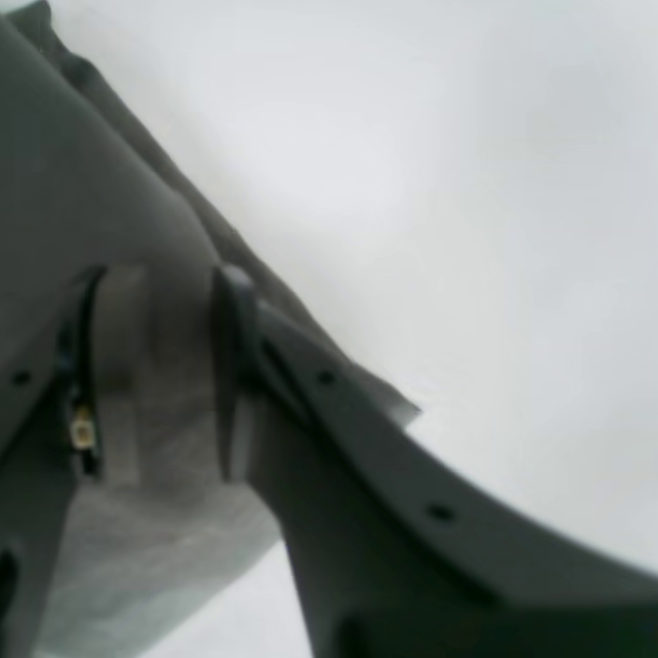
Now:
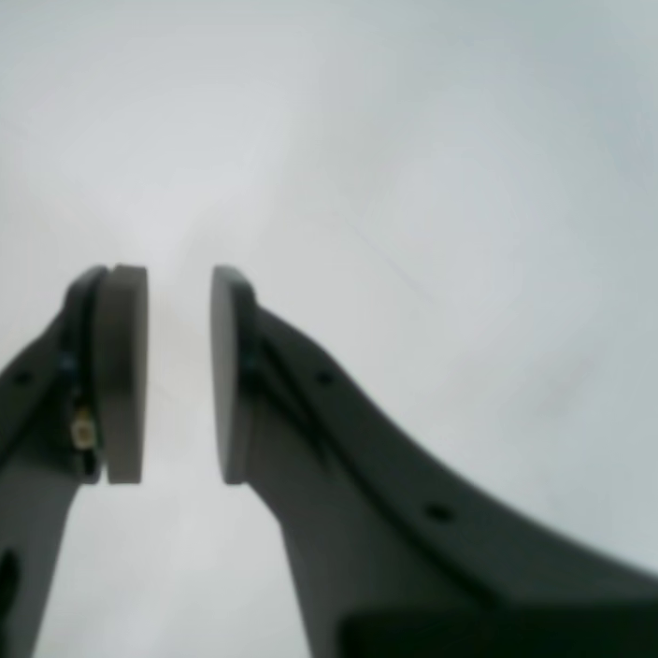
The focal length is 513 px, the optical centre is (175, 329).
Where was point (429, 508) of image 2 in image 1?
on the gripper
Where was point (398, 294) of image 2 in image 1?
hidden
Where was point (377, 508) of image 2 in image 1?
on the gripper
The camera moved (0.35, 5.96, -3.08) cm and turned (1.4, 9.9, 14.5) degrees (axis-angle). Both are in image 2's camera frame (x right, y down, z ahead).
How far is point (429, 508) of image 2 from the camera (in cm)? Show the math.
In image 1: it moves with the camera, so can't triangulate
Depth ≈ 5.8 cm
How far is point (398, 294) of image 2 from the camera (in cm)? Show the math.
In image 1: hidden, so can't triangulate
Depth ≈ 20.0 cm
